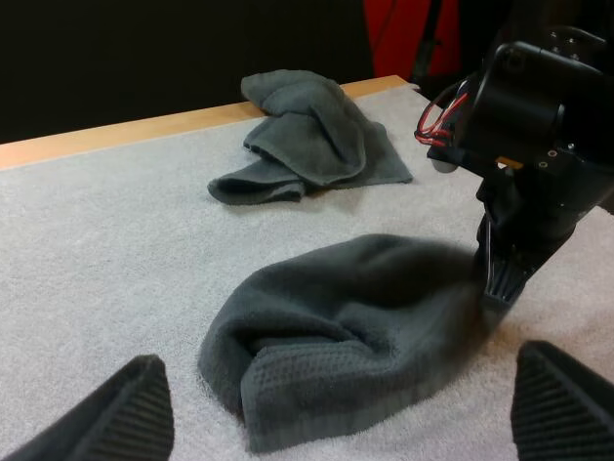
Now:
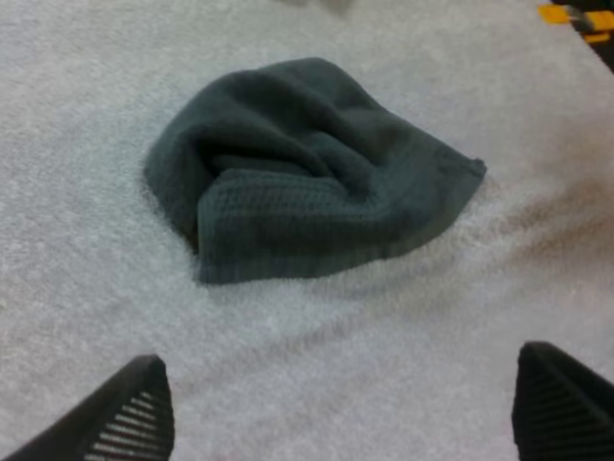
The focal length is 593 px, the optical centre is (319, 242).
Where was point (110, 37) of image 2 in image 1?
[167, 262]
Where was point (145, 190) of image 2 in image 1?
[201, 379]
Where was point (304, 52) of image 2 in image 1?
[324, 245]
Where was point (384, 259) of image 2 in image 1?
[416, 405]
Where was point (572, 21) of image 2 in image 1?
hidden
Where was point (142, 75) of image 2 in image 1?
[193, 287]
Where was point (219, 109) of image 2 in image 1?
[255, 301]
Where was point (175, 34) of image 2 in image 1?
[218, 251]
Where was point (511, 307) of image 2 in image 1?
hidden
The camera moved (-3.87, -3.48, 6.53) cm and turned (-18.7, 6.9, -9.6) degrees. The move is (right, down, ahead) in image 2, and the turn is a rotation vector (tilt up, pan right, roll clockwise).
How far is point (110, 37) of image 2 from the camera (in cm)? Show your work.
In image 1: (167, 262)
Lens distortion: small
Corrected for the turn = (167, 262) rotated by (18.7, -6.9, 9.6) degrees = (93, 25)
Disparity in x = 93 - 110 = -17 px
Pixels from centre = 93 - 319 = -226 px
Depth = (focal length * move right - pixels from centre * move ahead) / disparity = (593 * (-3.87) - (-226) * 6.53) / (-17) = (-2294.91 - (-1475.78)) / (-17) = -819.13 / (-17) = 48.2 cm
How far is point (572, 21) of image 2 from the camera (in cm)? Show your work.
In image 1: hidden, so can't triangulate
Depth: about 71.5 cm
